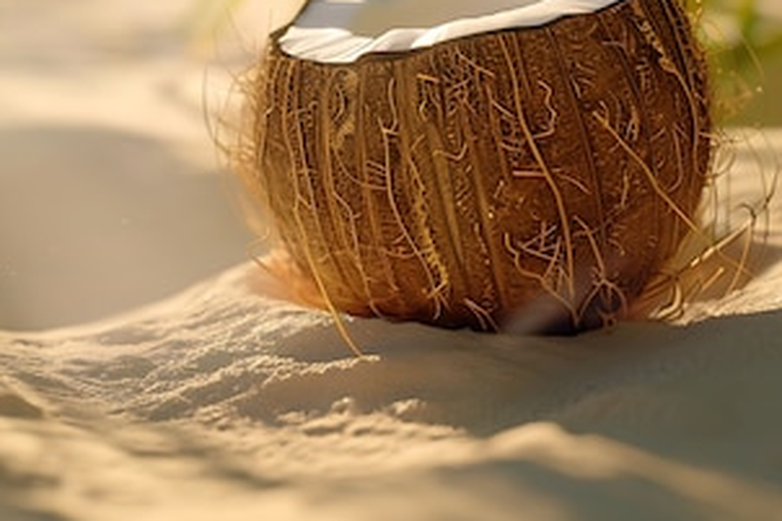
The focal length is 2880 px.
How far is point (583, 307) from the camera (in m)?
0.710
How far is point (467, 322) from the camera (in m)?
0.714
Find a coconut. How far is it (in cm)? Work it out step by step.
Location: (485, 136)
Endpoints: (247, 172), (708, 104)
Span in the image = √((708 - 247)² + (172 - 104)²) = 466 px
True span ≈ 11.3 cm
Depth = focal length · true span / span in the image = 2880 · 11.3 / 466 = 69.8 cm
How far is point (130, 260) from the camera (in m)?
0.877
